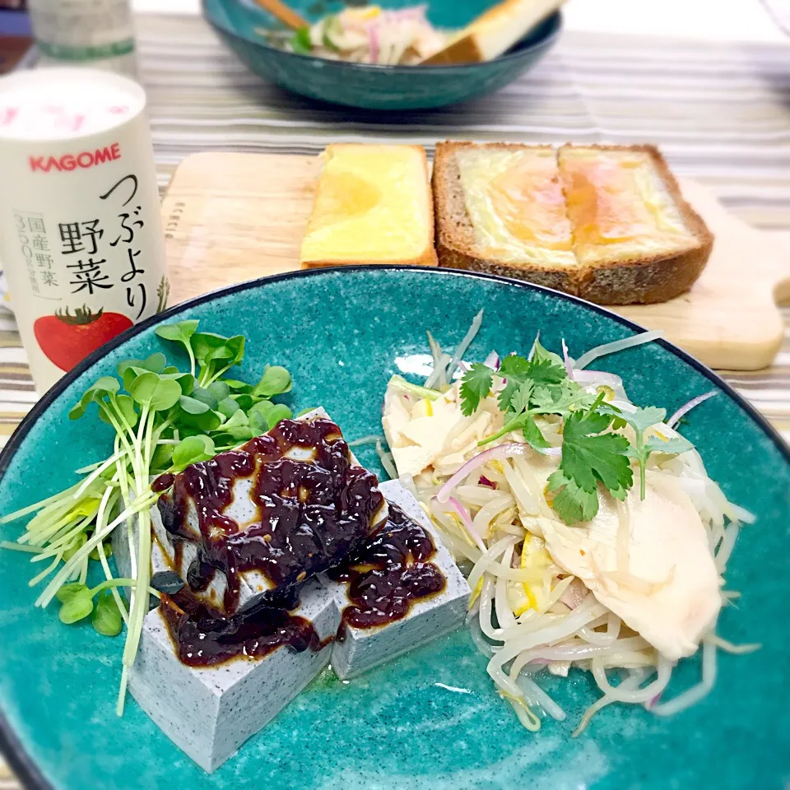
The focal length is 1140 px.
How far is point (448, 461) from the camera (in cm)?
35.6
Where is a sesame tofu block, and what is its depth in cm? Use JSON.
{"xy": [269, 513], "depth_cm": 29.9}
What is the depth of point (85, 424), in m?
0.341
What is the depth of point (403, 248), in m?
0.429
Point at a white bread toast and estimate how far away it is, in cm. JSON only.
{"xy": [370, 208], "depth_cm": 45.3}
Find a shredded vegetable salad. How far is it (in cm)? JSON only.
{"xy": [567, 523], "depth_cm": 33.1}
